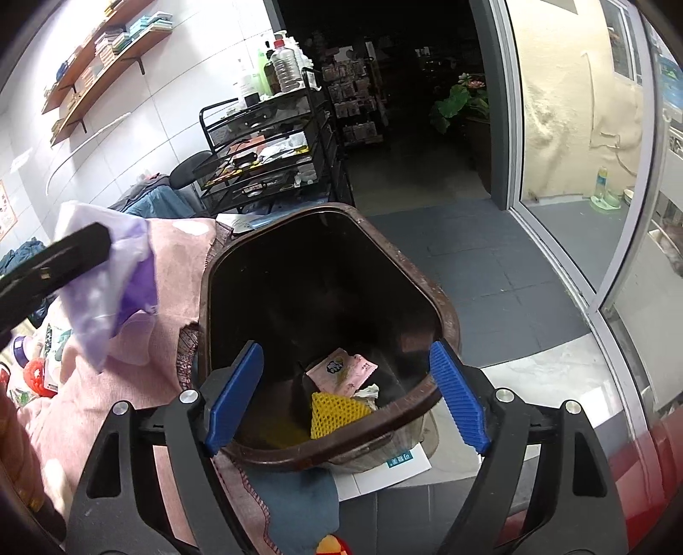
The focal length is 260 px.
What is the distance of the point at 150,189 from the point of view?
0.946 metres

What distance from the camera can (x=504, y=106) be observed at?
0.910 m

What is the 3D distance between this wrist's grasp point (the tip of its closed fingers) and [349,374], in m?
0.341

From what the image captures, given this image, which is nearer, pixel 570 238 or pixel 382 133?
pixel 570 238

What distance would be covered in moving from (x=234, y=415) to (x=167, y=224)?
0.415 meters

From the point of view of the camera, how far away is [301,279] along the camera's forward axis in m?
0.405

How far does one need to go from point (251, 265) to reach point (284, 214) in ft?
1.242

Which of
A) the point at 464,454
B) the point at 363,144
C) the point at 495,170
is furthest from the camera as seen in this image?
the point at 363,144

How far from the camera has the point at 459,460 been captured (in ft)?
1.744

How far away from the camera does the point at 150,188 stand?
0.948m

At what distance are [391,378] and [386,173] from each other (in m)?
1.998

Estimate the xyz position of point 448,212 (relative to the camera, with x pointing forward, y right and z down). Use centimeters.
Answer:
(144.0, 59.8, -37.1)

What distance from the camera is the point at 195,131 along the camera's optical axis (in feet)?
3.369

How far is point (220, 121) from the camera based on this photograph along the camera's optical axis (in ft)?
2.033

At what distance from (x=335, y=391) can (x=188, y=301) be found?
0.954 feet

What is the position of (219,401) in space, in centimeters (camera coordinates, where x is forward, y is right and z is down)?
(6.8, -4.0, 3.9)

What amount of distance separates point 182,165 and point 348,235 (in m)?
1.218

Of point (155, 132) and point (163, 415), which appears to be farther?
point (155, 132)

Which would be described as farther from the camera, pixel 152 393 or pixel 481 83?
pixel 481 83

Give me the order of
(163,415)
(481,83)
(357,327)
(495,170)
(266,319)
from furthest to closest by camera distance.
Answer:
(481,83) > (495,170) > (357,327) > (266,319) > (163,415)

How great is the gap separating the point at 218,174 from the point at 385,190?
1442 mm

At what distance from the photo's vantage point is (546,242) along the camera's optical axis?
991 mm

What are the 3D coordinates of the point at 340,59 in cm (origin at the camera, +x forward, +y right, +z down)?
(230.8, -7.1, -252.3)

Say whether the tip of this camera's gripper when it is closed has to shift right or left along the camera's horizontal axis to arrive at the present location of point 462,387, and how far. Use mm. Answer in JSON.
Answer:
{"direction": "right", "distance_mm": 38}

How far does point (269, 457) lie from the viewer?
0.125 meters

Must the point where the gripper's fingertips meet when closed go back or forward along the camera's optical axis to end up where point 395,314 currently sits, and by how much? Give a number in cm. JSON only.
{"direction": "forward", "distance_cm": 16.5}

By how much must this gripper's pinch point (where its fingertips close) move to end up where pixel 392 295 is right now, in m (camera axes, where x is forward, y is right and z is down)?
(0.147, 0.048, -0.016)
